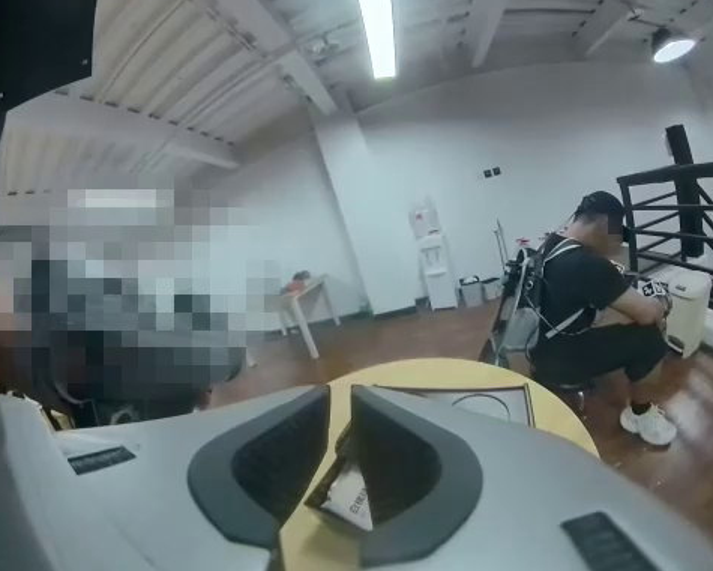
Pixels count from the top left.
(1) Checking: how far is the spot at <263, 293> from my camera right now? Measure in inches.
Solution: Maybe 115.2 inches.
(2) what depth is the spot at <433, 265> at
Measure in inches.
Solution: Close to 124.6 inches.
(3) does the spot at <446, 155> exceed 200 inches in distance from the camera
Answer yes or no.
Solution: no
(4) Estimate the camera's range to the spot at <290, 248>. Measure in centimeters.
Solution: Around 408.6 centimeters.
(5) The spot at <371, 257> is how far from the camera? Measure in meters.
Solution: 3.645 meters from the camera.
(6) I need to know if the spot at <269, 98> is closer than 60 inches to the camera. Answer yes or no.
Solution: no
